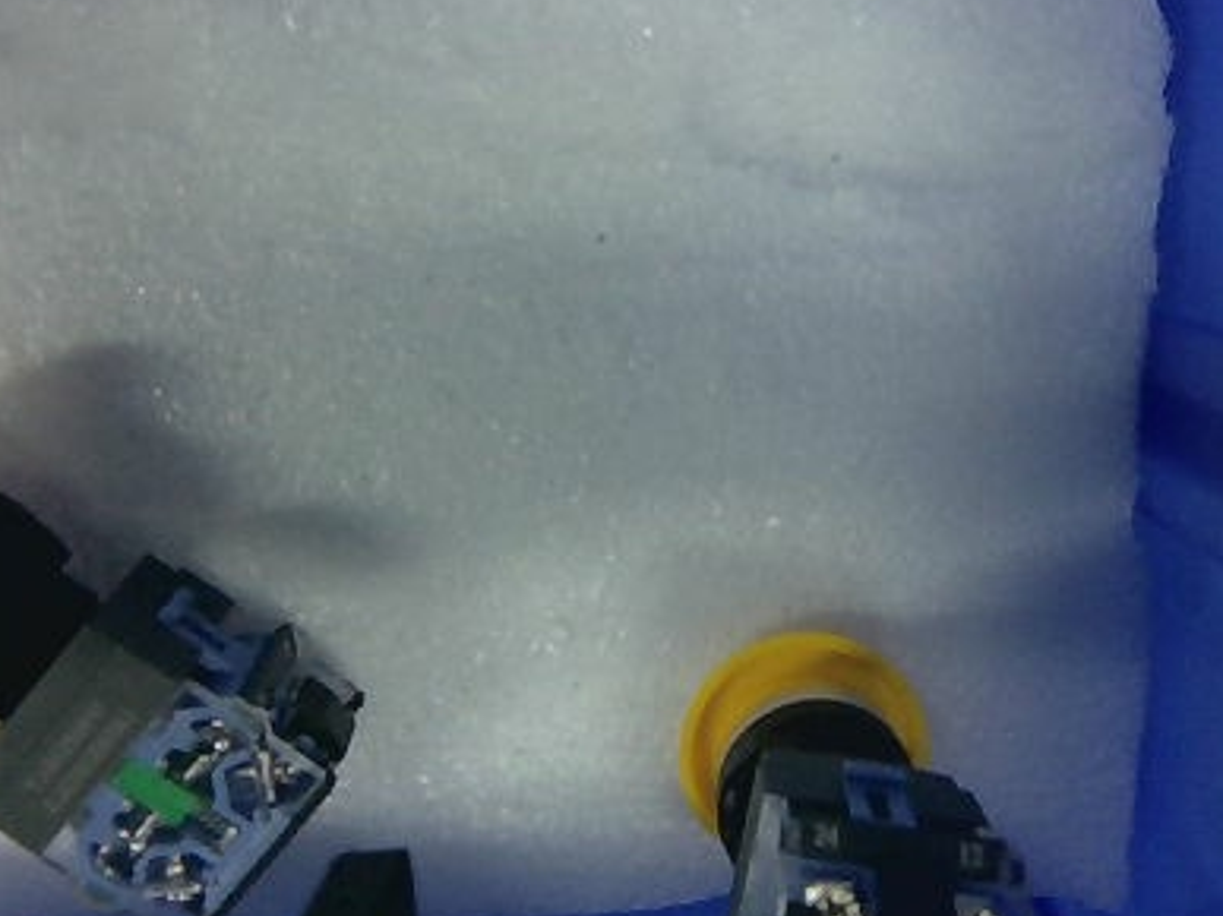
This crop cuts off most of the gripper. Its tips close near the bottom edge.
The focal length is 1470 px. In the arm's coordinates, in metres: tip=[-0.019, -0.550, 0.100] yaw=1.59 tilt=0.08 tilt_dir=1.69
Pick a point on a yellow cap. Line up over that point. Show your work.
Yellow cap: pixel (797, 668)
Where the gripper would land: (835, 831)
Gap right in the image ≈ 0.001 m
Gap up in the image ≈ 0.003 m
Image right, in the arm's axes = (cos(yaw), sin(yaw)) = (cos(1.59), sin(1.59)) = (-0.019, 1.000)
Image up, in the arm's axes = (-sin(yaw), cos(yaw)) = (-1.000, -0.019)
Move = gap right * image right + gap up * image up = 0.001 * (-0.019, 1.000) + 0.003 * (-1.000, -0.019) = (-0.003, 0.001) m
Target = tip + move = (-0.019, -0.550) + (-0.003, 0.001) = (-0.022, -0.549) m
Length of the move = sqrt((-0.003)^2 + 0.001^2) = 0.003 m
Lined up before moving (within 0.02 m)? 0.003 < 0.02, so yes
